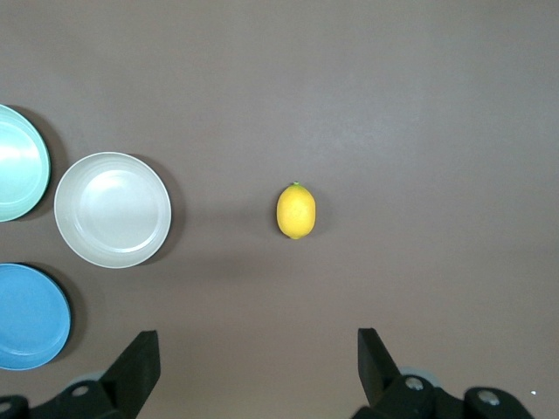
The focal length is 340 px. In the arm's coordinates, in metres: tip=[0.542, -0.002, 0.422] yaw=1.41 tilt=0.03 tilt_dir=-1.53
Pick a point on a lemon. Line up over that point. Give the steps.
Lemon: pixel (295, 213)
Going straight down, the gripper lands at: (279, 218)
Gap right in the picture ≈ 0.027 m
Gap up in the picture ≈ 0.011 m
Picture right, in the arm's axes = (cos(yaw), sin(yaw)) = (cos(1.41), sin(1.41)) = (0.160, 0.987)
Picture up, in the arm's axes = (-sin(yaw), cos(yaw)) = (-0.987, 0.160)
Move = gap right * picture right + gap up * picture up = 0.027 * (0.160, 0.987) + 0.011 * (-0.987, 0.160) = (-0.007, 0.028) m
Goal = tip + move = (0.542, -0.002) + (-0.007, 0.028) = (0.535, 0.026) m
Length of the move = sqrt((-0.007)^2 + 0.028^2) = 0.029 m
Lined up already (within 0.02 m)? 0.029 >= 0.02, so no
